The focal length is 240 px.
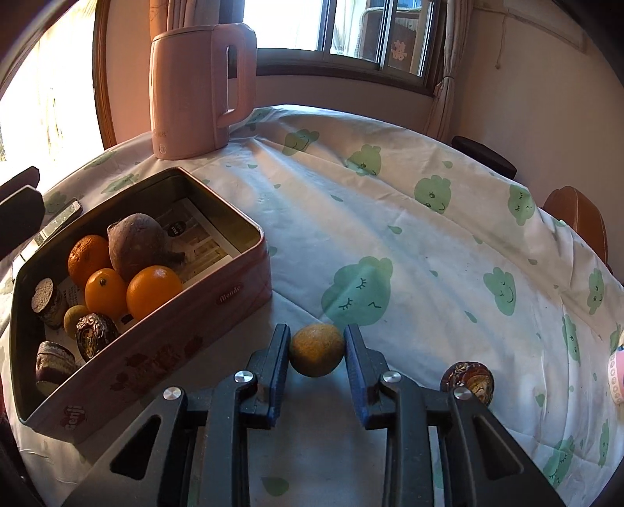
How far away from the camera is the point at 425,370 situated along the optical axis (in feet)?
0.411

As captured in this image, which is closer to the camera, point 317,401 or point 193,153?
point 317,401

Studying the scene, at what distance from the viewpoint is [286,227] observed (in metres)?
0.200

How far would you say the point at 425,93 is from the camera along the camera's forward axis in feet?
4.723

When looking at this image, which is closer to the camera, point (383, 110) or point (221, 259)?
point (221, 259)

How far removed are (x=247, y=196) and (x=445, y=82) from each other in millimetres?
2211

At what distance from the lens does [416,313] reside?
0.499ft

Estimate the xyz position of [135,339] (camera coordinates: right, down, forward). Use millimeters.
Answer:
(-79, 31, 81)

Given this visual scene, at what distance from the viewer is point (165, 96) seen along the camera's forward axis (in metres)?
0.224

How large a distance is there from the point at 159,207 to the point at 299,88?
1.174 m

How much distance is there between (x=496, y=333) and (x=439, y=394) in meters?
0.124

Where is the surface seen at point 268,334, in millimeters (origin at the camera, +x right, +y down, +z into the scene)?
(-27, 39, 136)

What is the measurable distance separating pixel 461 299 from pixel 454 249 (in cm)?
6.3

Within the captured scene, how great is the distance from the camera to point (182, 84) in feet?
0.717

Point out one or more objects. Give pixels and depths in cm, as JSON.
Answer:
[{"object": "small yellow-brown fruit", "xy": [316, 350], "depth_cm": 10.2}, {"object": "oranges", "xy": [153, 290], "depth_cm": 11.3}, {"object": "dark wrinkled fruit", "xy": [468, 379], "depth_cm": 10.3}, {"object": "tablecloth", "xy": [390, 218], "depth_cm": 22.2}, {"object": "tin", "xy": [164, 343], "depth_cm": 9.6}]

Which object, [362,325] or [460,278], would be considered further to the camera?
[460,278]

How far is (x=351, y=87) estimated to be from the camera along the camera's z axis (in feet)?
3.685

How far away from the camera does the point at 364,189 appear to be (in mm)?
247
